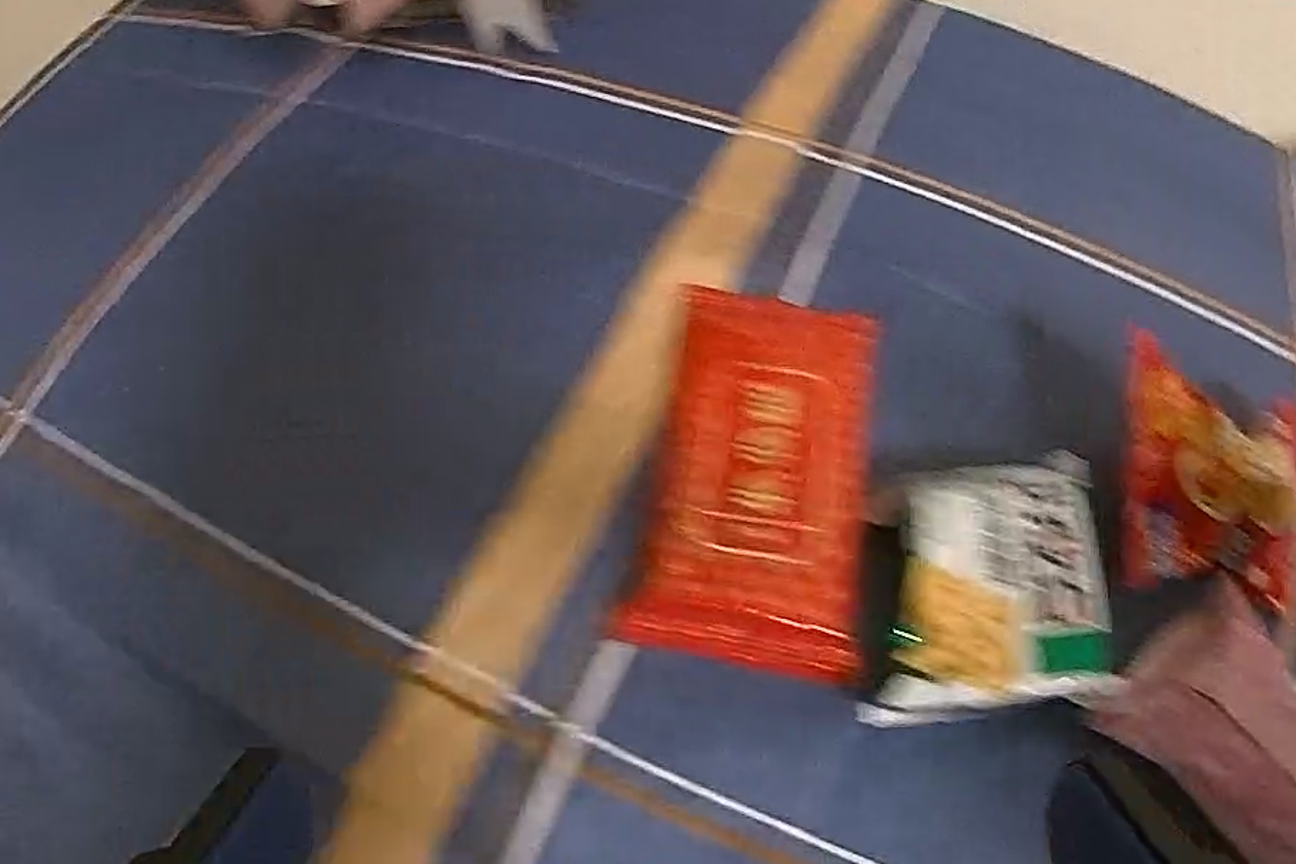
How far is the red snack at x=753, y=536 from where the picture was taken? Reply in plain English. Roughly 226 millimeters from the viewpoint.
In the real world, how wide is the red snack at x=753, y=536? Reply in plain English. Close to 56 millimeters.
